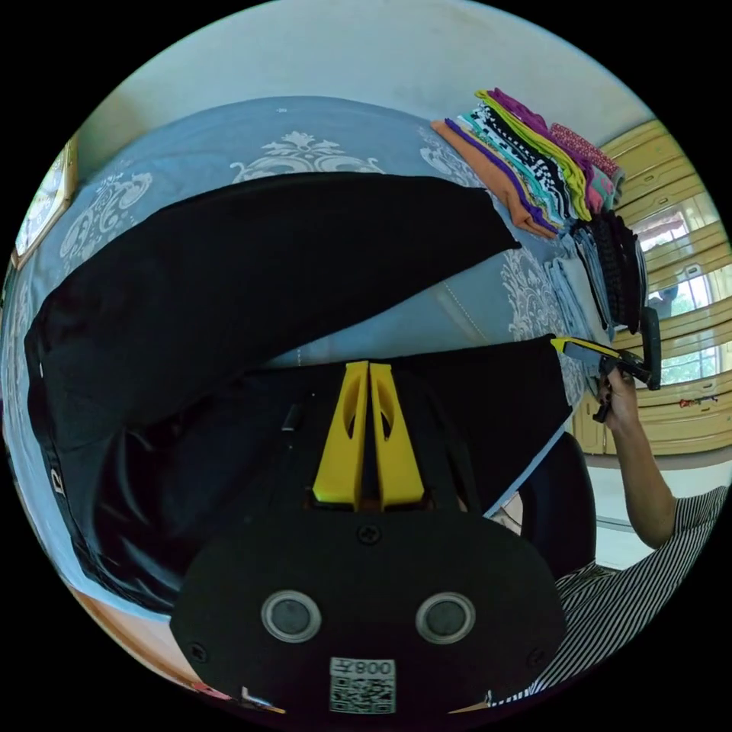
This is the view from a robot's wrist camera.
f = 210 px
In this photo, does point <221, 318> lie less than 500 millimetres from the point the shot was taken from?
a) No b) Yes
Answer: b) Yes
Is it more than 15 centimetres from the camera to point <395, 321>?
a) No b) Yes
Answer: b) Yes
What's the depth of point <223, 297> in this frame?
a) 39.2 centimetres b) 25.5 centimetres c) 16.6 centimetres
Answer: b) 25.5 centimetres
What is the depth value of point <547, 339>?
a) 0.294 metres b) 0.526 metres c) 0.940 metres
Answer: b) 0.526 metres
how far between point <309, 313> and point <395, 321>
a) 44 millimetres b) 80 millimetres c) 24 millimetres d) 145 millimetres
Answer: d) 145 millimetres
